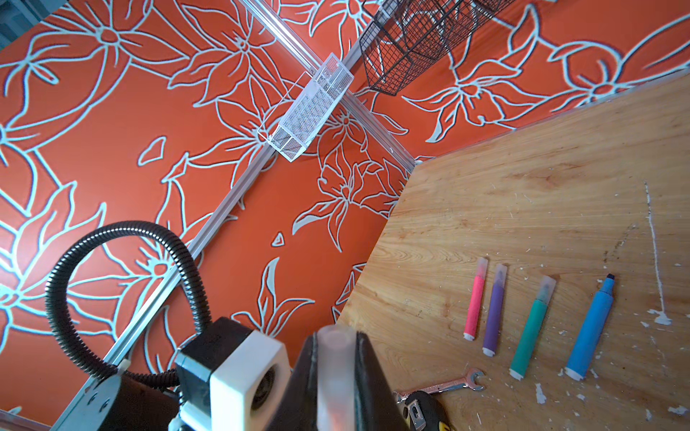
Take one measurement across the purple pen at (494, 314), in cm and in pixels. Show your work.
True size ≈ 13.4 cm
Endpoints: (488, 355), (502, 264)
Size in the image = √((502 - 488)² + (355 - 264)²) = 92 px
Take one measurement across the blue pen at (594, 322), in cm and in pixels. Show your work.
True size ≈ 12.2 cm
Endpoints: (572, 378), (613, 275)
Size in the image = √((613 - 572)² + (378 - 275)²) = 111 px
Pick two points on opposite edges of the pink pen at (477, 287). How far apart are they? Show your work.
True size ≈ 13.4 cm
Endpoints: (468, 339), (483, 257)
Size in the image = √((483 - 468)² + (339 - 257)²) = 83 px
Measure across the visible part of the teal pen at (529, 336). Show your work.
True size ≈ 13.4 cm
Endpoints: (515, 378), (549, 277)
Size in the image = √((549 - 515)² + (378 - 277)²) = 107 px
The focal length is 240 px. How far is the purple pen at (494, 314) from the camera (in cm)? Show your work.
Distance = focal length · true size / size in the image = 240 · 13.4 / 92 = 35.0 cm
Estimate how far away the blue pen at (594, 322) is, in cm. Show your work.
Distance = focal length · true size / size in the image = 240 · 12.2 / 111 = 26.4 cm
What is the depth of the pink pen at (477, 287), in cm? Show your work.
Distance = focal length · true size / size in the image = 240 · 13.4 / 83 = 38.7 cm
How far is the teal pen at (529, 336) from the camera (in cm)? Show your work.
Distance = focal length · true size / size in the image = 240 · 13.4 / 107 = 30.1 cm
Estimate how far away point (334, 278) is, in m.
0.75
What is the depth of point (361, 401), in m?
0.07
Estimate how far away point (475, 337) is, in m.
0.37
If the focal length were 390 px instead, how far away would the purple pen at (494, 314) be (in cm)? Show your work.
Distance = focal length · true size / size in the image = 390 · 13.4 / 92 = 56.8 cm
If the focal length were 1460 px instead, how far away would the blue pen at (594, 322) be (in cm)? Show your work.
Distance = focal length · true size / size in the image = 1460 · 12.2 / 111 = 160.5 cm
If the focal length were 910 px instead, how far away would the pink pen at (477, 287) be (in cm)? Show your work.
Distance = focal length · true size / size in the image = 910 · 13.4 / 83 = 146.9 cm
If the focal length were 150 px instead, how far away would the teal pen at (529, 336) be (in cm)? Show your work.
Distance = focal length · true size / size in the image = 150 · 13.4 / 107 = 18.8 cm
